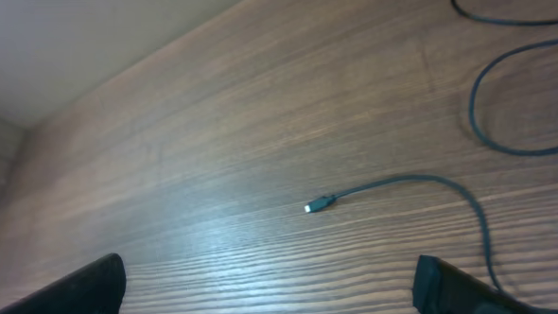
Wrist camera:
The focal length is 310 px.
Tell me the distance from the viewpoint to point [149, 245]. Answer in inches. Roughly 18.3 in from the viewpoint.
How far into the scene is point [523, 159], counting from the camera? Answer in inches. Its depth is about 11.0 in.
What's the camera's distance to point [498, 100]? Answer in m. Approximately 0.309 m.
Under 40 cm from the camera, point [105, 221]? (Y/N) N
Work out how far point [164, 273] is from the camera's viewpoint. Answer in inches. Close to 16.8 in.
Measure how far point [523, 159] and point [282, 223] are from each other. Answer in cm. approx 24.9 cm
